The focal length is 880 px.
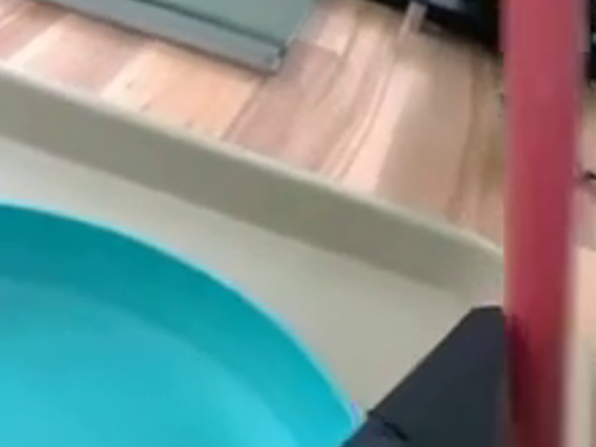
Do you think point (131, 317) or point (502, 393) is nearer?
point (502, 393)

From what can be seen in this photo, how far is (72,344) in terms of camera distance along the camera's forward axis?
30.3cm

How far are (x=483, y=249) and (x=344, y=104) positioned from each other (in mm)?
145

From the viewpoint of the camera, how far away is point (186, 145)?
0.382 m

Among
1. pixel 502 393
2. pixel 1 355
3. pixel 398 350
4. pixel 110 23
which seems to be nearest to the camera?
pixel 502 393

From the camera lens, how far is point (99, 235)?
0.313 m

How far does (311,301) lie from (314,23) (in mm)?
245

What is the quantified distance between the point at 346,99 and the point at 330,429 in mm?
245

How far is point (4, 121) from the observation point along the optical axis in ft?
1.301

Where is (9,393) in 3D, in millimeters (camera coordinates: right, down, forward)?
(-82, 50, 288)

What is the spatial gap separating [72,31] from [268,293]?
199mm

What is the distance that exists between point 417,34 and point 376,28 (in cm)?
2.8

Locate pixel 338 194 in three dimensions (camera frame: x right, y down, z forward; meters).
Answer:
(0.018, -0.012, 0.374)

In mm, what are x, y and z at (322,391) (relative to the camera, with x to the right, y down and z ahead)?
(9, 52, 281)

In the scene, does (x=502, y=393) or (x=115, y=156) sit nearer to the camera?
(x=502, y=393)

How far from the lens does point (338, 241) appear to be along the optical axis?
37.8 centimetres

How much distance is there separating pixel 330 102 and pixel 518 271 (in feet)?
1.262

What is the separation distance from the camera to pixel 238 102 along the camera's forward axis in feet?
1.508

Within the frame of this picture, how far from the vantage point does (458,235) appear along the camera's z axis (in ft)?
1.212

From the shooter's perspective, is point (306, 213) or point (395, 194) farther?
point (395, 194)

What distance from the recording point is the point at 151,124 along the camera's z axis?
1.268 feet

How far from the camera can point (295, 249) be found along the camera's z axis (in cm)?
37.7

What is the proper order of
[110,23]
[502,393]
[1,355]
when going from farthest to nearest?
[110,23]
[1,355]
[502,393]
